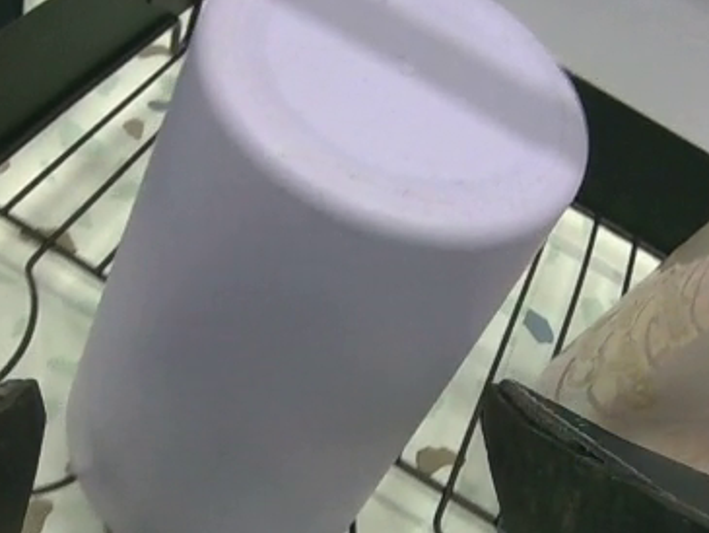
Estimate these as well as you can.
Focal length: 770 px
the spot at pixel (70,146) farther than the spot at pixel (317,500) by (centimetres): 11.1
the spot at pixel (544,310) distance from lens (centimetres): 32.0
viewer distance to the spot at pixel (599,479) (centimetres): 10.1
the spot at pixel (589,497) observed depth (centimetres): 10.4
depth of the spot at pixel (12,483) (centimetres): 12.7
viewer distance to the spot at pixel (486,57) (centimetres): 13.0
